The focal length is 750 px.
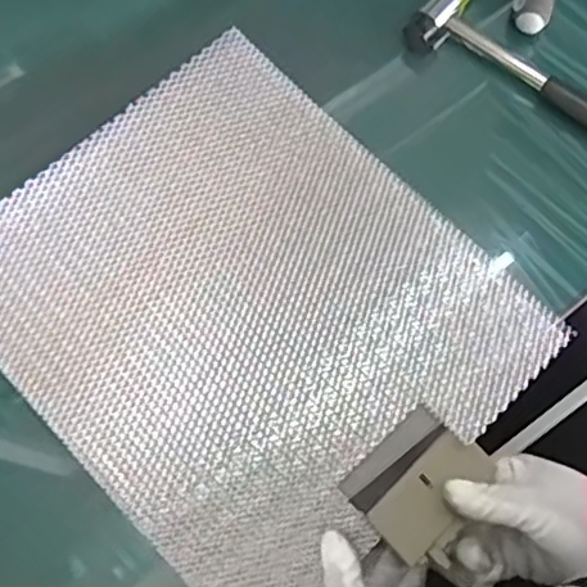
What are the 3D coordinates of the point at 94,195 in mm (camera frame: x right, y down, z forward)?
(-132, -66, 524)

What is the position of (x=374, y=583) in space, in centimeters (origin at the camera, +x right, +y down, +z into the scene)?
(5.1, 18.1, 46.2)

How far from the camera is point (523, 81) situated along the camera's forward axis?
1.776 ft

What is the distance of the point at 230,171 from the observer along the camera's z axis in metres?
0.530

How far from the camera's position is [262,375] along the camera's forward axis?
48.2cm

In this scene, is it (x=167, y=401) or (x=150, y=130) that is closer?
(x=167, y=401)

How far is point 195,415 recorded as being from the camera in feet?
1.552

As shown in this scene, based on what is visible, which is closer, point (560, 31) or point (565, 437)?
point (565, 437)

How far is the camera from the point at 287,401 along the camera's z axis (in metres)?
0.474

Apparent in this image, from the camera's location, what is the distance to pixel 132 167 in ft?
1.738

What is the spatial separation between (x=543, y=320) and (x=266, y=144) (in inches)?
8.98

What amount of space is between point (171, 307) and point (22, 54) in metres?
0.324

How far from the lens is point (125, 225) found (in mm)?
520

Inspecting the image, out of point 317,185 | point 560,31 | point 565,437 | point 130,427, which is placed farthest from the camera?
point 560,31

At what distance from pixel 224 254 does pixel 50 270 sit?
0.366 feet

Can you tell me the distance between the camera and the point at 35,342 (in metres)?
0.493

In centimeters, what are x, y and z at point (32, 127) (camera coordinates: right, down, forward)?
(-31.8, -20.5, 97.0)

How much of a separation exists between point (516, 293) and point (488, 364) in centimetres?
5.2

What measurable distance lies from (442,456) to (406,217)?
0.163m

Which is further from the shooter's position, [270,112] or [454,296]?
[270,112]

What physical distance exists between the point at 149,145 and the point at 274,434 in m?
0.219

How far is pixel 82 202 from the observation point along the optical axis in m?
0.522

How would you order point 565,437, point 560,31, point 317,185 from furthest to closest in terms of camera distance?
1. point 560,31
2. point 565,437
3. point 317,185
